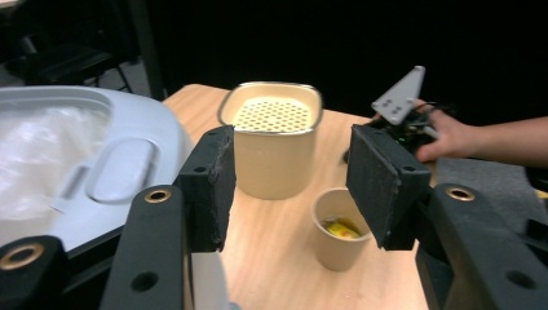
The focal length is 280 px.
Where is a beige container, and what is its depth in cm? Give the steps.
Position in the image: (270, 110)
Edges: (266, 199), (272, 83)
Size in the image = √((272 - 266)² + (199 - 83)²) = 116 px
Real size ≈ 18.3 cm
Distance from the camera = focal length × real size / size in the image = 280 × 18.3 / 116 = 44.2 cm
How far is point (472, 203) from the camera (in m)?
0.07
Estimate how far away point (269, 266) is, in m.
0.35
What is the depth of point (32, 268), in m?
0.05
